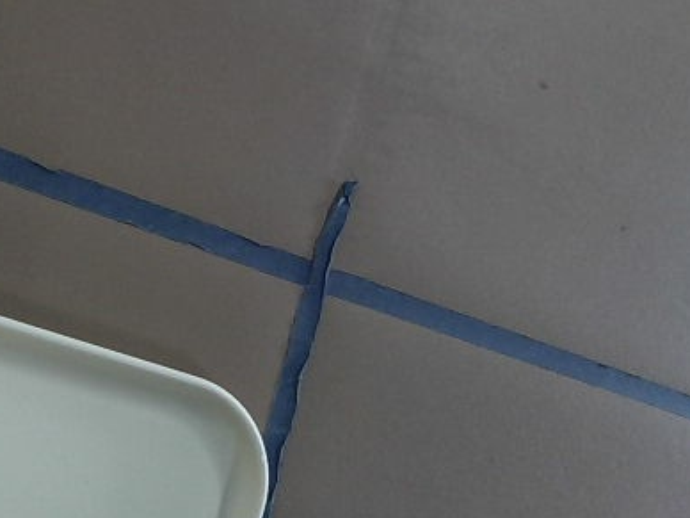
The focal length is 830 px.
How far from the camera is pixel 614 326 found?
0.363 meters

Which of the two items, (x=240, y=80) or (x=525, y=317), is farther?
(x=525, y=317)

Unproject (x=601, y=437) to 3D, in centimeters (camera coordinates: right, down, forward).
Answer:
(10.7, 7.4, 35.4)

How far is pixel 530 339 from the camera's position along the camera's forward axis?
13.47 inches

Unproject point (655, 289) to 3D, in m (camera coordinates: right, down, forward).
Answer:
(0.136, 0.013, 0.375)

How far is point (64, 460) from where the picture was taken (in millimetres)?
254

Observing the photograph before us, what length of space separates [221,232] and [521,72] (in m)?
0.151

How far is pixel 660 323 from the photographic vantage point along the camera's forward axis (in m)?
0.375

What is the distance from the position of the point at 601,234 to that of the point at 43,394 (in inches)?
9.40

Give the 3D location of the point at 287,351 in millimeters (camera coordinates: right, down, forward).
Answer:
(-21, 33, 294)

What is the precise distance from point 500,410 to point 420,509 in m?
0.052

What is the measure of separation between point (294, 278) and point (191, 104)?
0.235 ft

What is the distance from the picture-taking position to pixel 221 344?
28.2cm

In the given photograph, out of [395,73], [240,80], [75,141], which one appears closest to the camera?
[75,141]

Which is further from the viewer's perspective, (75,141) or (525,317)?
(525,317)

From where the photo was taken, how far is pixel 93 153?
26.9 centimetres

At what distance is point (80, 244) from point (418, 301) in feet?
0.422

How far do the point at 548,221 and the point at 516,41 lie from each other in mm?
77

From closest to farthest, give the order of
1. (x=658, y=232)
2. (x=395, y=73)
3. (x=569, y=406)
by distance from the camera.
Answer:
(x=395, y=73), (x=569, y=406), (x=658, y=232)

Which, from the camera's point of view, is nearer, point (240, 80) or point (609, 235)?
point (240, 80)

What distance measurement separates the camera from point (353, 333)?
0.306m

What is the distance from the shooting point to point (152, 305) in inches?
10.73

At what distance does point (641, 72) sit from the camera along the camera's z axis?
383mm
